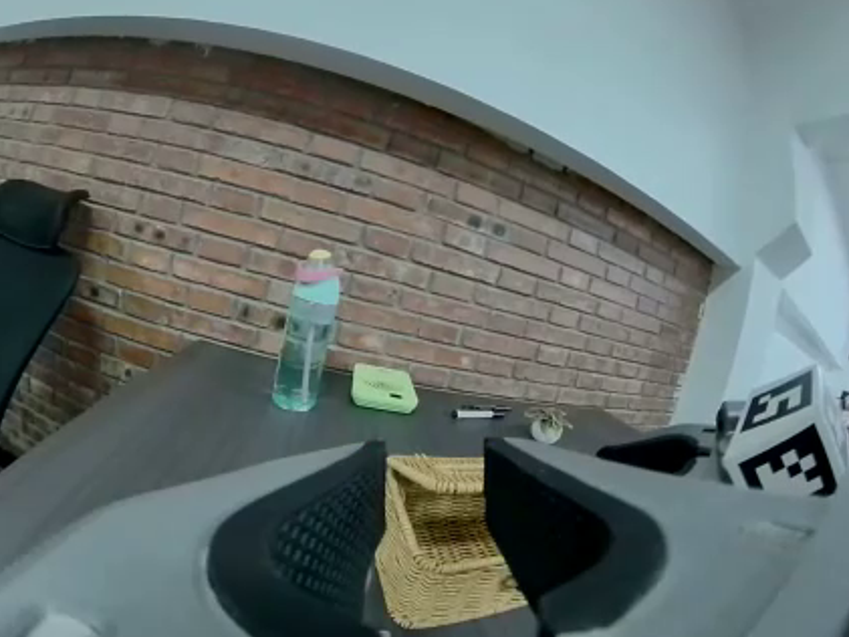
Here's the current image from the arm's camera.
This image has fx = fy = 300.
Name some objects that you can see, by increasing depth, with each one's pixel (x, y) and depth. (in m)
clear water bottle: [309, 329]; 0.468 m
green plastic box: [390, 390]; 0.607 m

